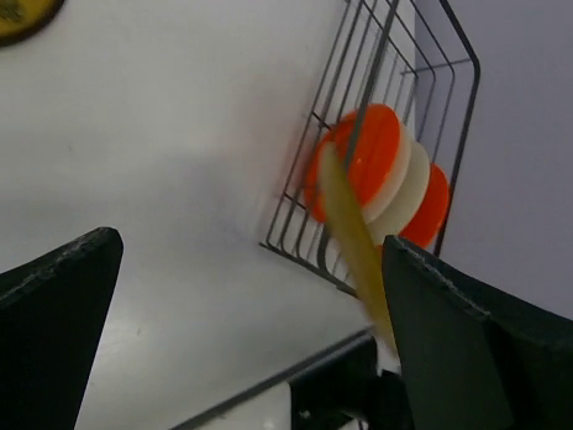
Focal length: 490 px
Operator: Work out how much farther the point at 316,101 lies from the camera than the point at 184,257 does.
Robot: Subtracting the depth of the point at 184,257 from that of the point at 316,101 gives 5.4 inches.
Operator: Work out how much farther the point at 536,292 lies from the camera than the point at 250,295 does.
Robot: Subtracting the depth of the point at 250,295 from that of the point at 536,292 gives 8.8 inches.
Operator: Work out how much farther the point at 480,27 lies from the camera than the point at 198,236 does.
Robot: Subtracting the depth of the point at 198,236 from that of the point at 480,27 gives 11.1 inches.
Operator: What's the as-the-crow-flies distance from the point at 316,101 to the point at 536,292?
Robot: distance from the point at 316,101 to the point at 536,292 is roughly 18.5 inches
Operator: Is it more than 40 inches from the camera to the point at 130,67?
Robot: no
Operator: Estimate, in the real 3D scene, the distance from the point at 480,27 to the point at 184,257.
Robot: The vector from the point at 480,27 to the point at 184,257 has a length of 24.2 inches.
